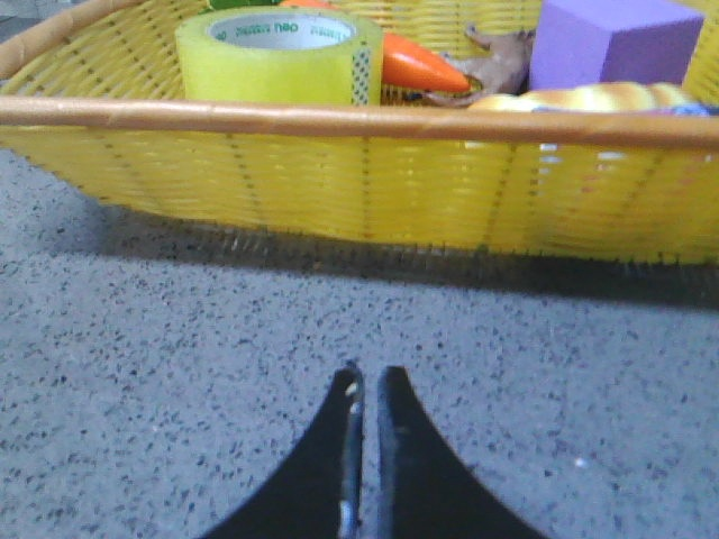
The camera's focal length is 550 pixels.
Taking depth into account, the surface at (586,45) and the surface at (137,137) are 235 millimeters apart.
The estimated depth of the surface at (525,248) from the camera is 215 millimeters.
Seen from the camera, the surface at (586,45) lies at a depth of 295 millimeters.
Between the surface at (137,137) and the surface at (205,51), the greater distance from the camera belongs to the surface at (205,51).
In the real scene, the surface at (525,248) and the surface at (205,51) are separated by 177 millimeters, point to point.
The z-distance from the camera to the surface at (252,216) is 219 millimeters.
